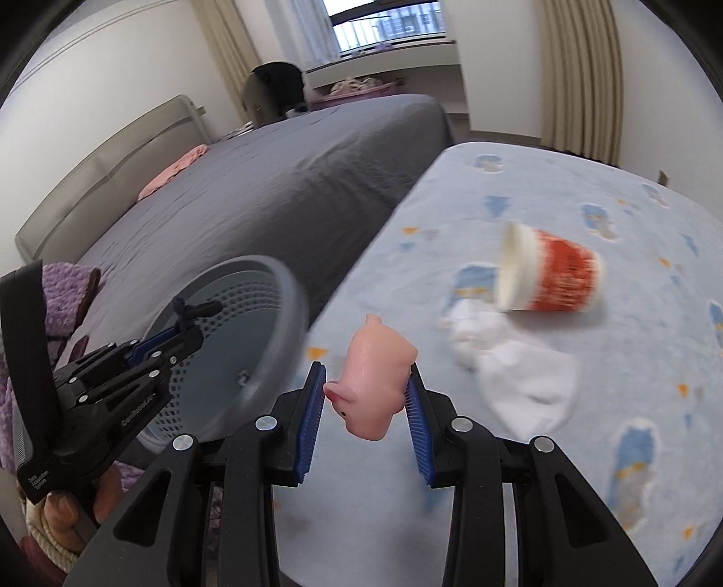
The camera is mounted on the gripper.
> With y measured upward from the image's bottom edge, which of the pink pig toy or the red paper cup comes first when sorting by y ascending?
the pink pig toy
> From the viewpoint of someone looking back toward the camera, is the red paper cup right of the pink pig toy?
no
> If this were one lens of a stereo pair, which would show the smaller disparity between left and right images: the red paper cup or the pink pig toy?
the red paper cup
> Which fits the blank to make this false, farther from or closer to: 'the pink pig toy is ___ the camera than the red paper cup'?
farther from
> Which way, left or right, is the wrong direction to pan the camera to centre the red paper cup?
left
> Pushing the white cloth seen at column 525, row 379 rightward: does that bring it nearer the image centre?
no
